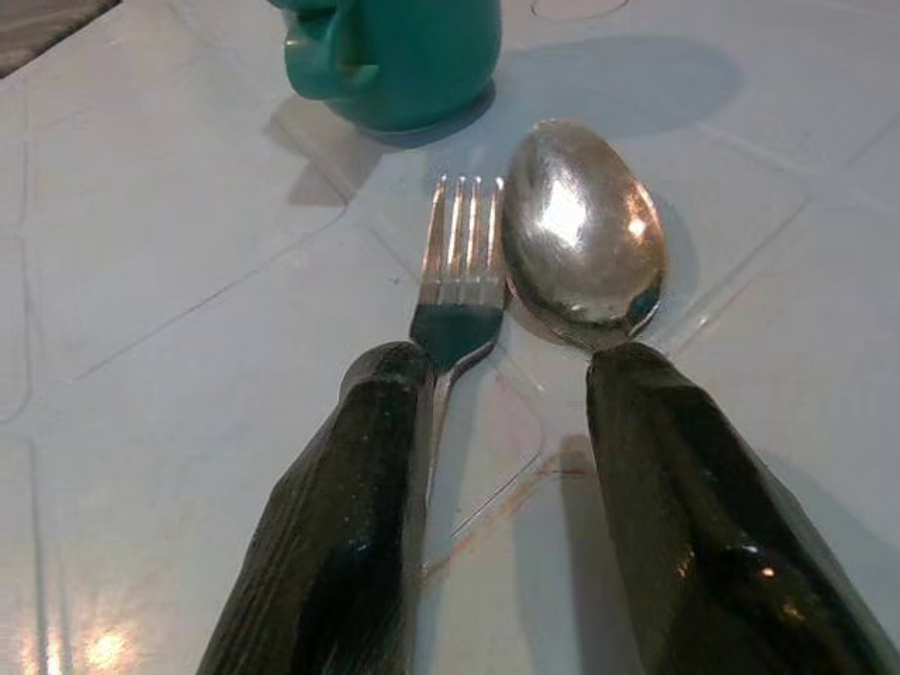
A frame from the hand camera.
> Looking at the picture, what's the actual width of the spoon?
approximately 3.9 centimetres
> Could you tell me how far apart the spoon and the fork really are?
approximately 3.3 centimetres
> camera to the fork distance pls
approximately 14.5 centimetres
